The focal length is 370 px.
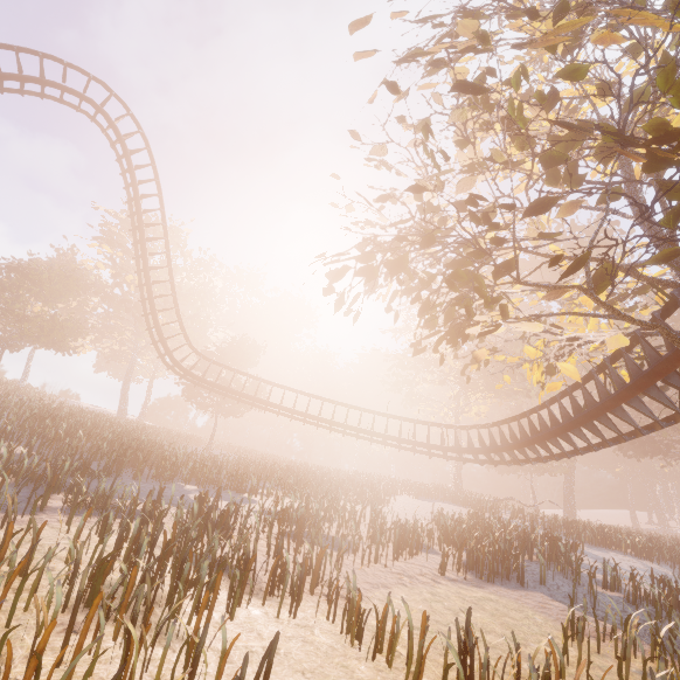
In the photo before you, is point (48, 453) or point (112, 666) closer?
point (112, 666)

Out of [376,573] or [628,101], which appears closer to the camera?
[628,101]

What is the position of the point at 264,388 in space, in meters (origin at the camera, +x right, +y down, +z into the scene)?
(-7.40, 4.70, 36.71)

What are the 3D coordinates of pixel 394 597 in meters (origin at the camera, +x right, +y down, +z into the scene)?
(1.34, 6.37, 9.40)

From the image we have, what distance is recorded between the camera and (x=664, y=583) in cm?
1409

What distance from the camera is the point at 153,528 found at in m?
9.06

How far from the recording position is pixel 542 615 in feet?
33.4

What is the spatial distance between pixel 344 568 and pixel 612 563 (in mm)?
18365

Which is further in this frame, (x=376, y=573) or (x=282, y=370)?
(x=282, y=370)

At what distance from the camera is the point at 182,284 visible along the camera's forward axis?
5156 centimetres

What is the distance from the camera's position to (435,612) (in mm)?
9006

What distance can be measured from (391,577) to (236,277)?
6681 cm

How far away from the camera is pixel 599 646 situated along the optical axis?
8561 millimetres

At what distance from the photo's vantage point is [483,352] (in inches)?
417

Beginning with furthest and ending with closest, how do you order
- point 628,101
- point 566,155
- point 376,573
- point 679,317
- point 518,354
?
point 679,317, point 518,354, point 376,573, point 628,101, point 566,155

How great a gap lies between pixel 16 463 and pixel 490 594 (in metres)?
16.6

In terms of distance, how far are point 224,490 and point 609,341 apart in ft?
57.2

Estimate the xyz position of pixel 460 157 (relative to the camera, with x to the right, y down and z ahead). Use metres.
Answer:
(3.65, -5.54, 11.21)

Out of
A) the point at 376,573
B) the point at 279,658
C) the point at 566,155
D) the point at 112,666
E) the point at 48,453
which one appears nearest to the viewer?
the point at 112,666

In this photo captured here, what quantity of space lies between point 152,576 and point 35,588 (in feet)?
6.76

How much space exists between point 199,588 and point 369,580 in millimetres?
5343

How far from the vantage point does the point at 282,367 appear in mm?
65481

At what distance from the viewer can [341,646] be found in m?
6.77
